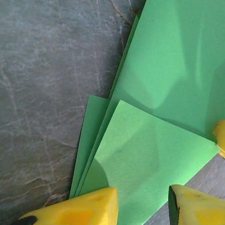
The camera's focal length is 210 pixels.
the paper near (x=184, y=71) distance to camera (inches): 4.6
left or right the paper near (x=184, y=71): right
